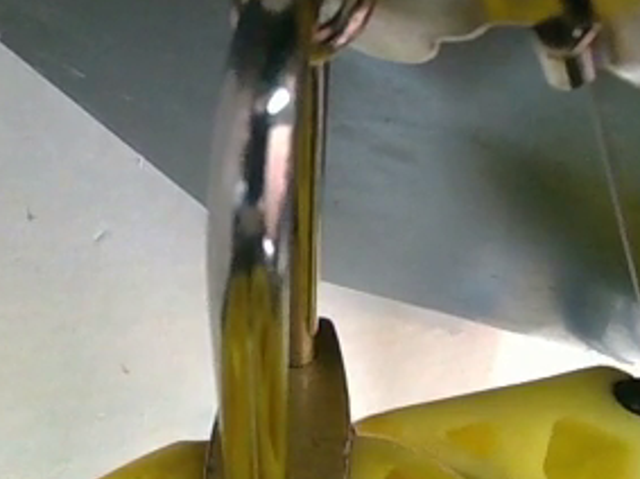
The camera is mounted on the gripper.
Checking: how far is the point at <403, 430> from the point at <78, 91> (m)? 0.058 meters
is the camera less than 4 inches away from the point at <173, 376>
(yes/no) no
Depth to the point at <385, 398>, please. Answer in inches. 9.4 inches
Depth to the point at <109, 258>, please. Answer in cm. 12.9 centimeters
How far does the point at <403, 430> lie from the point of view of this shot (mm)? 111 millimeters
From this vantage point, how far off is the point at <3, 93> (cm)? 10.5 centimeters
